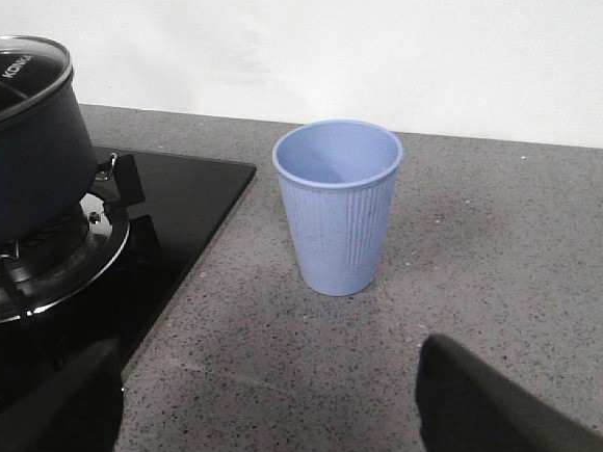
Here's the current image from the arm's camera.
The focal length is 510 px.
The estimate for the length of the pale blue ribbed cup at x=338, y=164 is five inches.
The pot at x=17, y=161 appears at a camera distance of thirteen inches.
